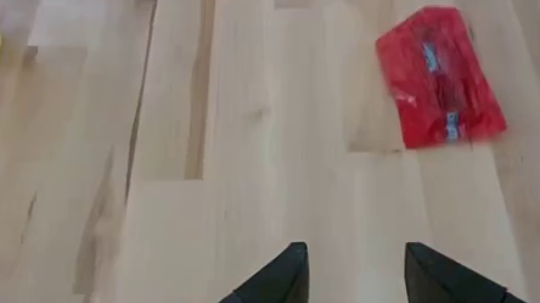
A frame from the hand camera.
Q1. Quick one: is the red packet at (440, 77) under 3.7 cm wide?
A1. No

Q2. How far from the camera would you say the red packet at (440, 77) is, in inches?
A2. The depth is 10.1 in.

